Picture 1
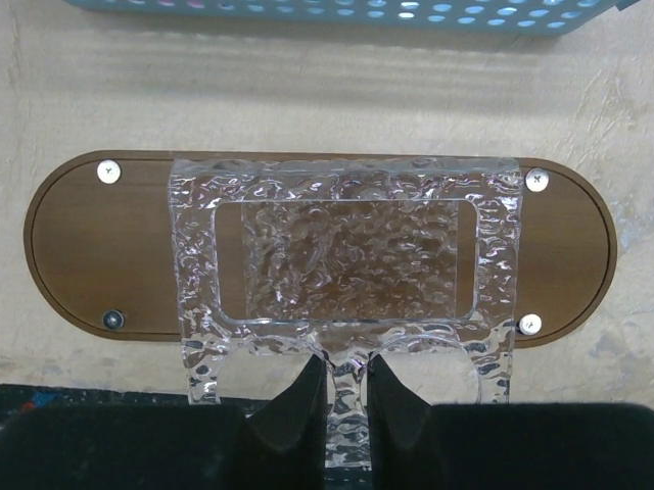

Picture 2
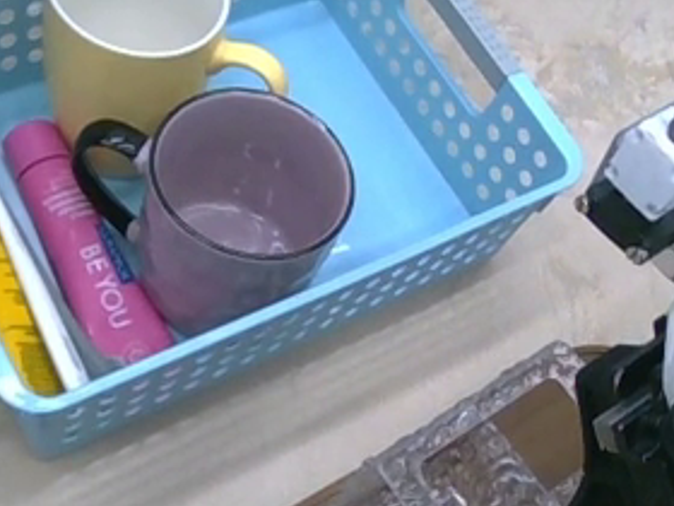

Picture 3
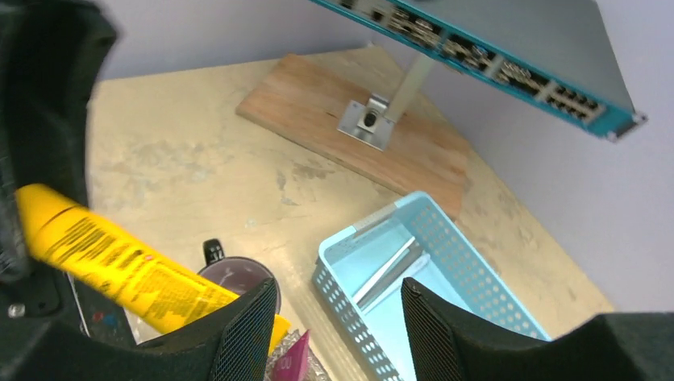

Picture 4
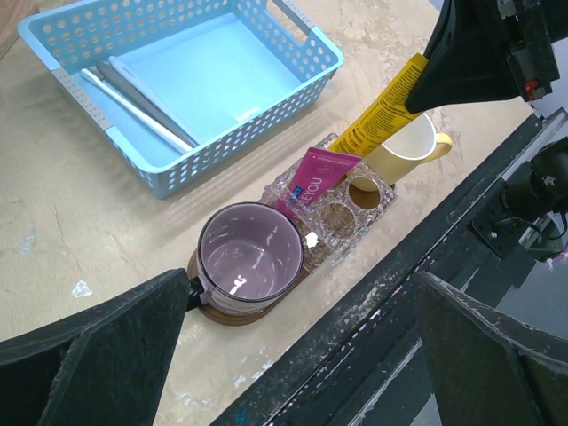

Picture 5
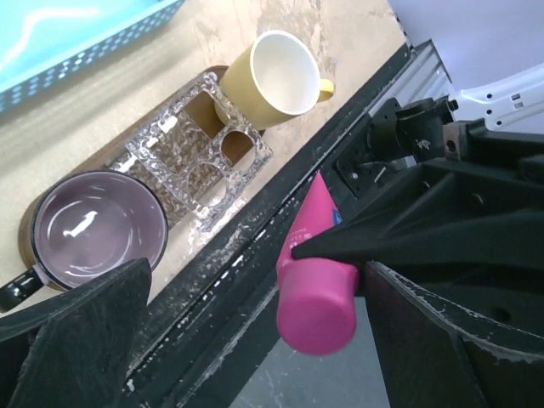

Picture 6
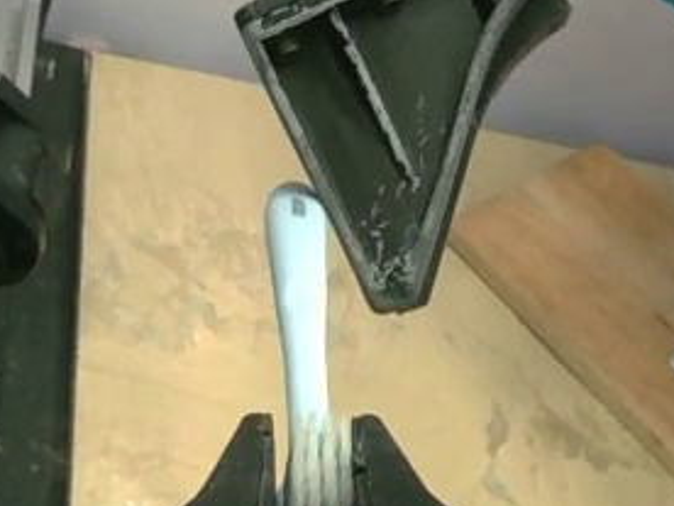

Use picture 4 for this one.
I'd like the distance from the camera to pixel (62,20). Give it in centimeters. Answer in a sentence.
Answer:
The distance between the lens and pixel (62,20) is 41.8 centimeters.
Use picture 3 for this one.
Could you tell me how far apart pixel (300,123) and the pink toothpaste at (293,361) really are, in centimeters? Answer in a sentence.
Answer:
Going straight from pixel (300,123) to the pink toothpaste at (293,361) covers 44.5 centimeters.
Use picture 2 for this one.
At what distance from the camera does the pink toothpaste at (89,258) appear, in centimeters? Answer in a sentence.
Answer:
The pink toothpaste at (89,258) sits 48.0 centimeters from the camera.
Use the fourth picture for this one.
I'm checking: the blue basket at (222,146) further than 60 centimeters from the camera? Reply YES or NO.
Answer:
NO.
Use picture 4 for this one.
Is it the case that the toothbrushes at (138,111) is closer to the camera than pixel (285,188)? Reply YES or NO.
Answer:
NO.
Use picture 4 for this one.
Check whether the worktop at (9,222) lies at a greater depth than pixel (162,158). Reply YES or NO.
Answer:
NO.
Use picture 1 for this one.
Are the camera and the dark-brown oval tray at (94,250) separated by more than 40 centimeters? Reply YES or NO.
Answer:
NO.
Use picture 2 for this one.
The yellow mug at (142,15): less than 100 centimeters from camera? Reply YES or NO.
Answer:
YES.
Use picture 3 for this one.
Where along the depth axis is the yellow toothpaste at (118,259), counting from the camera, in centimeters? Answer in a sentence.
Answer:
The distance between the lens and the yellow toothpaste at (118,259) is 17.1 centimeters.
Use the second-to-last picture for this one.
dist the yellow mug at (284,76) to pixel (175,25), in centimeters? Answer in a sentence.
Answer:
The distance separating the yellow mug at (284,76) and pixel (175,25) is roughly 15.8 centimeters.
